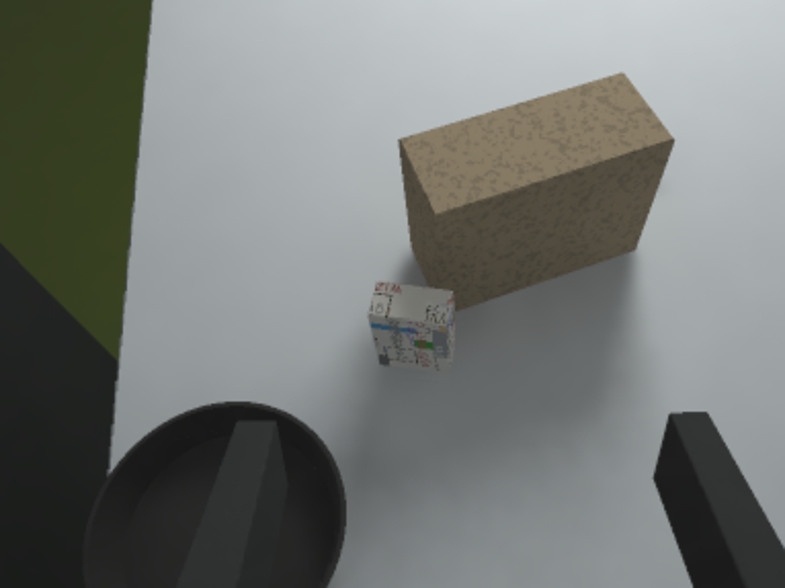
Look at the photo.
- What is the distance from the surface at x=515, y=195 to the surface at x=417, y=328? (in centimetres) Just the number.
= 7.6
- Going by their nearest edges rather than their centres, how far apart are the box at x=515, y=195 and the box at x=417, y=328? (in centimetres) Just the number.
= 1.4
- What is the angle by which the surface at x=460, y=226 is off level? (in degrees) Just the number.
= 90
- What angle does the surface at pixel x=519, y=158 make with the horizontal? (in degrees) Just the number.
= 0
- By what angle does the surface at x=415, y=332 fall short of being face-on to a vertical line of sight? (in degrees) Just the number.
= 90
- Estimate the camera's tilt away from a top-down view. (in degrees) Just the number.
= 32
